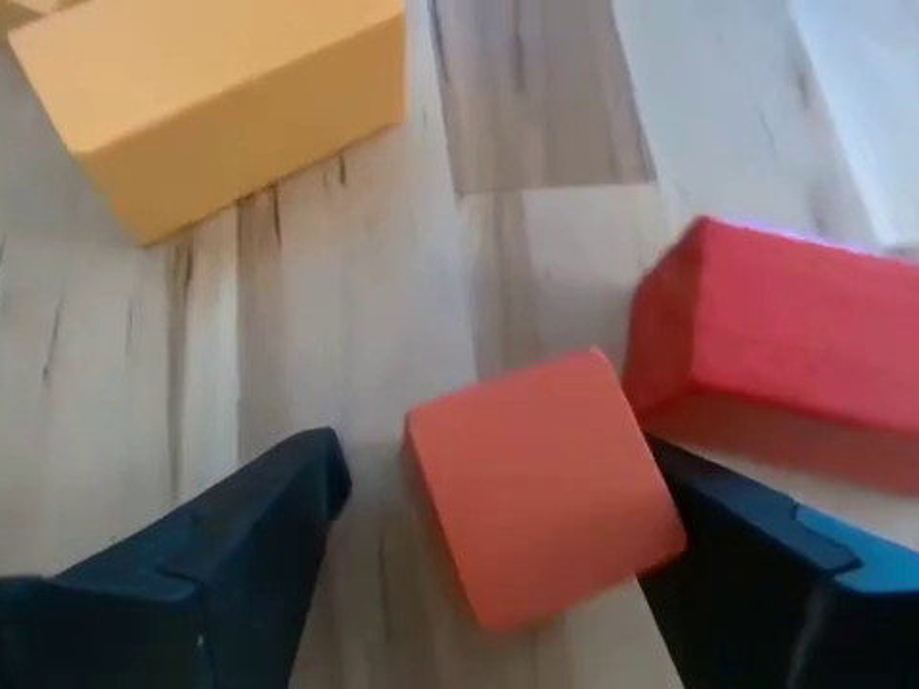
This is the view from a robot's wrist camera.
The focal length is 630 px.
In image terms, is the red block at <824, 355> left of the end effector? No.
